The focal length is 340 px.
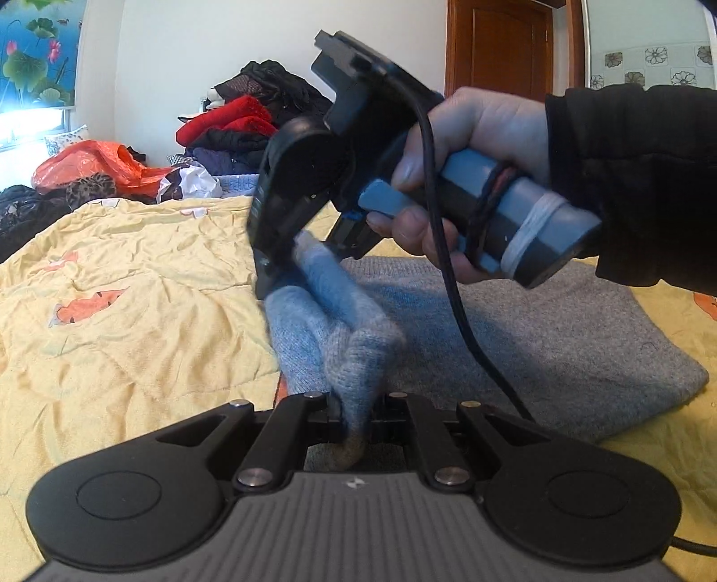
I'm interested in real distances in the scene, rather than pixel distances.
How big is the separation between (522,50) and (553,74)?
31.8 centimetres

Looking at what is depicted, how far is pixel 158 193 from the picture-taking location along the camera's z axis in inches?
29.86

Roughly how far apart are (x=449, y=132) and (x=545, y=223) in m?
0.06

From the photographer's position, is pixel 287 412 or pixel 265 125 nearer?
pixel 287 412

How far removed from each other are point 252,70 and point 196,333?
2.01 meters

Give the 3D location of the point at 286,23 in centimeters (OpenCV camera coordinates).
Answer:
(-47.5, -193.1, 172.3)

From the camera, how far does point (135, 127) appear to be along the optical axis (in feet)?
6.55

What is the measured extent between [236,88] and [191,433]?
6.549 feet

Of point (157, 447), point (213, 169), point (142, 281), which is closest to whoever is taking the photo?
point (157, 447)

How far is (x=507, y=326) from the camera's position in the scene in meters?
0.24

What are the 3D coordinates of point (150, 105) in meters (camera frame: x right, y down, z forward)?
(-1.590, -1.505, 1.927)

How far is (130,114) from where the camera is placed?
6.376 feet

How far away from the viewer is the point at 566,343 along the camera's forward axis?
22.4cm

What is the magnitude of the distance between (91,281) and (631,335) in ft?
1.84

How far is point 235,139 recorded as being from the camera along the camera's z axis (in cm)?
143.2

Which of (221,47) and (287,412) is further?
(221,47)

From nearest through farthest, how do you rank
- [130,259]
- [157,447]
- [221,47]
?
[157,447]
[130,259]
[221,47]

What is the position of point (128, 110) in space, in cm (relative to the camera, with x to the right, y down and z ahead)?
(-182.1, -151.9, 192.3)

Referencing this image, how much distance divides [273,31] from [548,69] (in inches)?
82.24

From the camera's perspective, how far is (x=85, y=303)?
0.25m

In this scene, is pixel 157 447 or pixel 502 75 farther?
pixel 502 75

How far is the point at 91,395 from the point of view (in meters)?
0.15

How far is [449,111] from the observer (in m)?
0.12
